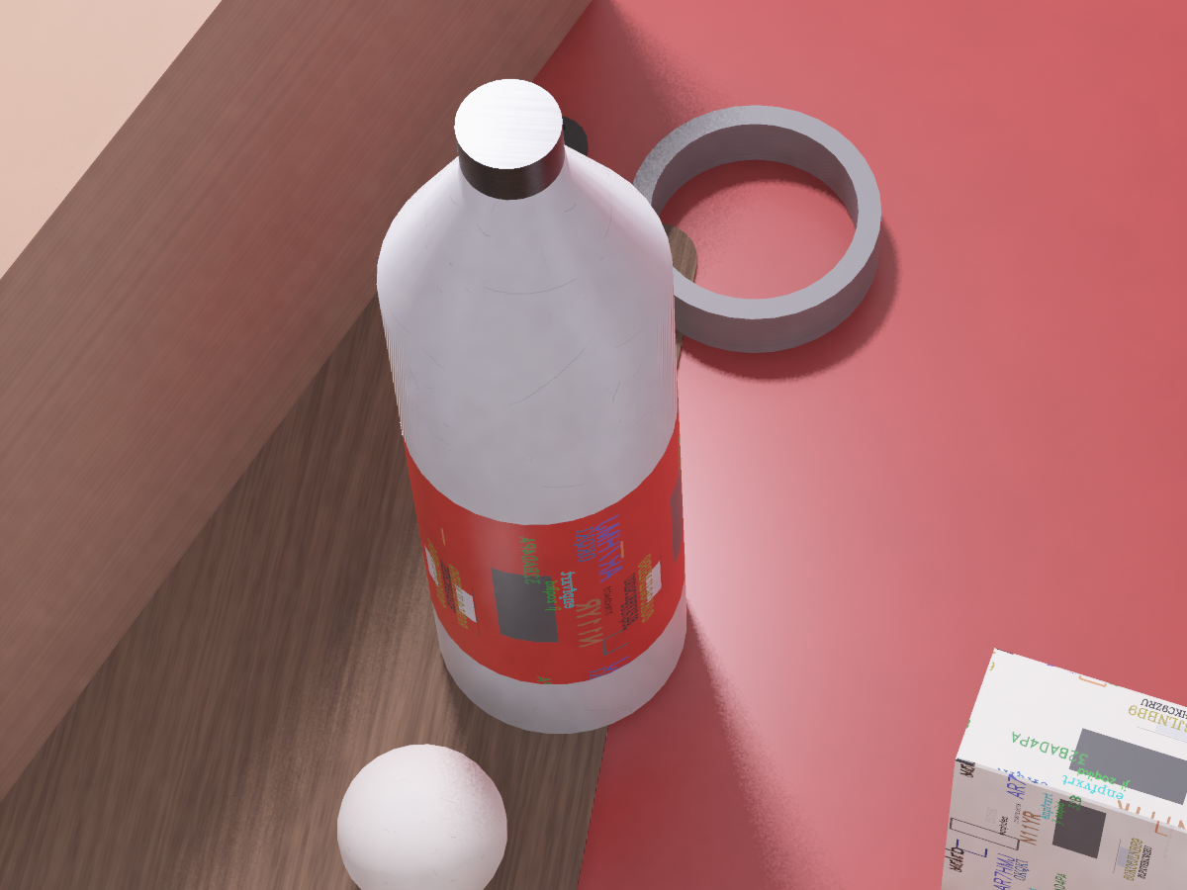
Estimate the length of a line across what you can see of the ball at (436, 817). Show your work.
Real size ≈ 5.5 cm
Opposite edges: (338, 817), (505, 817)
Size in the image = 505 − 338 = 167 px
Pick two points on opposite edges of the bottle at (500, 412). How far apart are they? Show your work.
Real size ≈ 8.6 cm
Opposite edges: (402, 430), (677, 382)
Size in the image = √((677 − 402)² + (430 − 382)²) = 279 px
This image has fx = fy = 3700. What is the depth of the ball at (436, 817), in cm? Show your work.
Distance = focal length × real size ÷ size in the image = 3700 × 5.5 ÷ 167 = 121.9 cm
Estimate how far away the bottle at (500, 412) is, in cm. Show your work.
Distance = focal length × real size ÷ size in the image = 3700 × 8.6 ÷ 279 = 114.1 cm
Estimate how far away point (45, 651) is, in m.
1.249
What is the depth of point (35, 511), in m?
1.190
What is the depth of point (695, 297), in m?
1.333
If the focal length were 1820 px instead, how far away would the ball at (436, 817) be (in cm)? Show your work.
Distance = focal length × real size ÷ size in the image = 1820 × 5.5 ÷ 167 = 59.9 cm
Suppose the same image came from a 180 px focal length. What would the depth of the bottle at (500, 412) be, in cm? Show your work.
Distance = focal length × real size ÷ size in the image = 180 × 8.6 ÷ 279 = 5.5 cm
